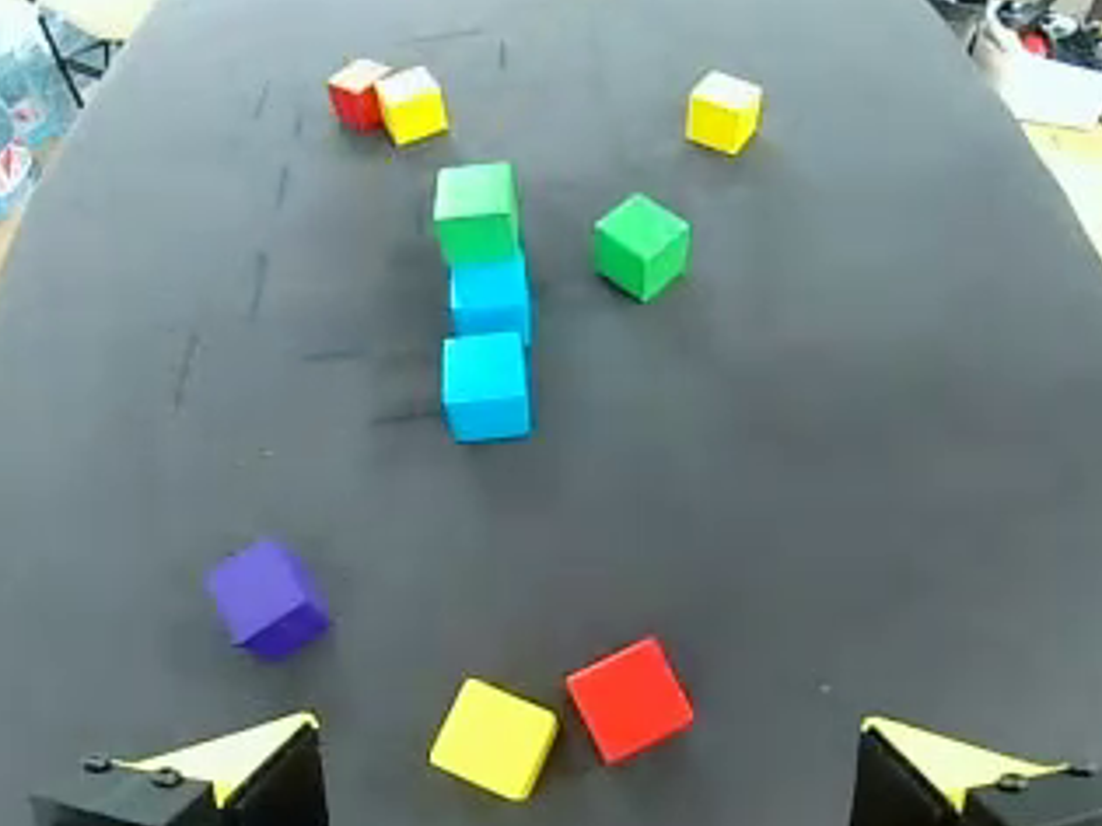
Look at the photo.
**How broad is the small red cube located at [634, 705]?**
1.2 in

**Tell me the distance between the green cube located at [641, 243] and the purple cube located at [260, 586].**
8.0 in

